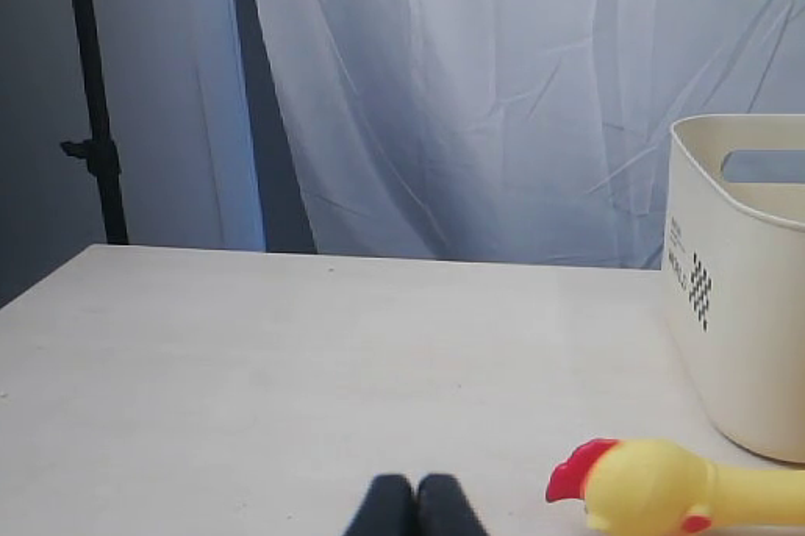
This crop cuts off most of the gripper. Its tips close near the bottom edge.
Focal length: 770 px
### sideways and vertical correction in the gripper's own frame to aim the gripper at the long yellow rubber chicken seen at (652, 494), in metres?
right by 0.108, then down by 0.124

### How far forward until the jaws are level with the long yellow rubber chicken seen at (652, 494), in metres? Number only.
0.200

